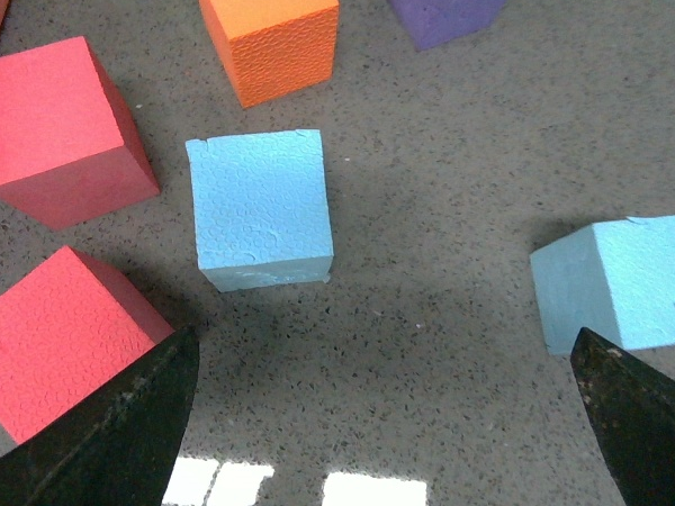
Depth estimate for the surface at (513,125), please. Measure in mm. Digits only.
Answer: 290
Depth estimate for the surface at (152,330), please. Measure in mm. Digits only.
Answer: 191
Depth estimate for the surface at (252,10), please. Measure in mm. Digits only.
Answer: 217
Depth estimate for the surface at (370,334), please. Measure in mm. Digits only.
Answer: 243
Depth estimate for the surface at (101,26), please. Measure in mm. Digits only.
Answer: 274
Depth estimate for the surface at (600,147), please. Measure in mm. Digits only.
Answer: 293
